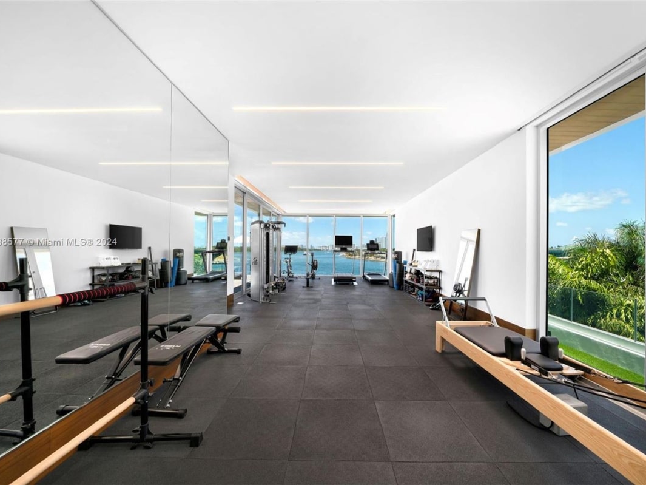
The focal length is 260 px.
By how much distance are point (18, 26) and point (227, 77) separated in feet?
4.79

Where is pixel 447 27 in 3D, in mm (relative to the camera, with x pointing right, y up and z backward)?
(1024, 1762, -2098)

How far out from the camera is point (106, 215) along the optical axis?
238 cm

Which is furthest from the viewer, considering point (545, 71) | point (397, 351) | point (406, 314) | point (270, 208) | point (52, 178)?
point (270, 208)

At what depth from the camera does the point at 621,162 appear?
9.83 ft

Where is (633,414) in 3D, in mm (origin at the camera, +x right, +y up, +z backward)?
(2720, -1505, -2161)

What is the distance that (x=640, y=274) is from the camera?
8.85 ft

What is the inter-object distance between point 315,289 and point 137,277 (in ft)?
22.9

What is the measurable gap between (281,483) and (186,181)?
3435 millimetres

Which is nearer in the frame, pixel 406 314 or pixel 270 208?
pixel 406 314

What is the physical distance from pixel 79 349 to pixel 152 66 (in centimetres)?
264

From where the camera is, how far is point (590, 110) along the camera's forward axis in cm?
311

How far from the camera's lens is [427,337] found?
4119 millimetres

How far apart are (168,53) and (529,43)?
3.27 m

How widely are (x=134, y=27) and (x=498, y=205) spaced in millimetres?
5157

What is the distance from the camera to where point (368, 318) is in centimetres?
526

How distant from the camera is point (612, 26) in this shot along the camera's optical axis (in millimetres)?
2016

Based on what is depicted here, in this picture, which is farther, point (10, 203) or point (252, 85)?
point (252, 85)

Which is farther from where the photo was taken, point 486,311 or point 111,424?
point 486,311

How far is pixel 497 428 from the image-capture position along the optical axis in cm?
201

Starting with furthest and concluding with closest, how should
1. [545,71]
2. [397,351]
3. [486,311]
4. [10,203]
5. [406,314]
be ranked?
1. [406,314]
2. [486,311]
3. [397,351]
4. [545,71]
5. [10,203]

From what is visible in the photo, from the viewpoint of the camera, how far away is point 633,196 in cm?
270

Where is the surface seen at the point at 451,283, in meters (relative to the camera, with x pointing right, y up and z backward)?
(3.06, -0.97, -6.06)
